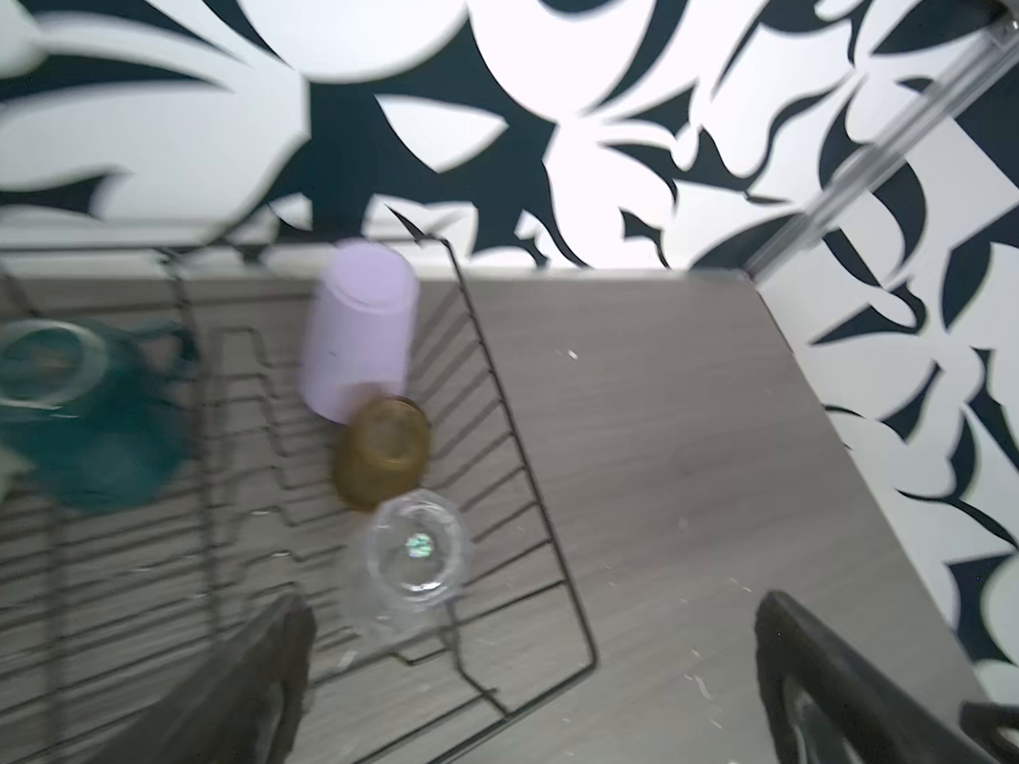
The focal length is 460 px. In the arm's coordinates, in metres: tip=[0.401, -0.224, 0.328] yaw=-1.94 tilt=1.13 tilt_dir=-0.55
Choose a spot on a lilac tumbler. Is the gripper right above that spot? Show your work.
Lilac tumbler: pixel (358, 329)
Spot straight below the gripper: (374, 690)
Gap right in the image ≈ -0.058 m
Gap up in the image ≈ 0.180 m
Image right, in the arm's axes = (cos(yaw), sin(yaw)) = (cos(-1.94), sin(-1.94)) = (-0.361, -0.933)
Image up, in the arm's axes = (-sin(yaw), cos(yaw)) = (0.933, -0.361)
Move = gap right × image right + gap up × image up = -0.058 × (-0.361, -0.933) + 0.180 × (0.933, -0.361) = (0.189, -0.011) m
Goal = tip + move = (0.401, -0.224) + (0.189, -0.011) = (0.590, -0.235) m
Length of the move = √(0.189² + (-0.011)²) = 0.189 m
Lined up (within 0.02 m)? 0.189 ≥ 0.02, so no
